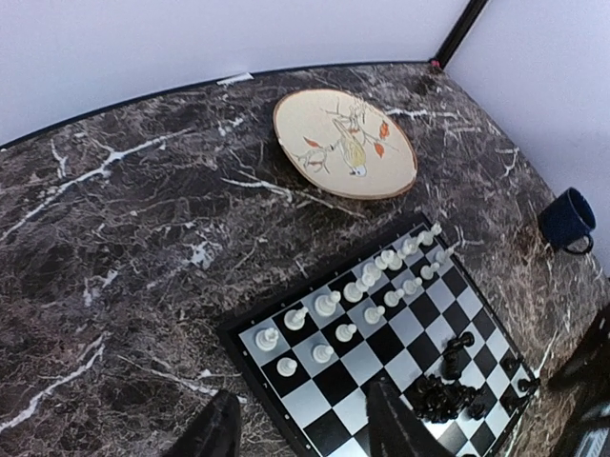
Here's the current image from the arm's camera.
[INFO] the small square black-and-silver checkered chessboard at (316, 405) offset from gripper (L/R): Right 14 mm.
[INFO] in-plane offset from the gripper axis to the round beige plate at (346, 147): Right 61 mm and up 17 mm.
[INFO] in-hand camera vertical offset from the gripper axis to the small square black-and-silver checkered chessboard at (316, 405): Down 147 mm.
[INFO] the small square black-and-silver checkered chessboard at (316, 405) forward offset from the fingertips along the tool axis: 104 mm.
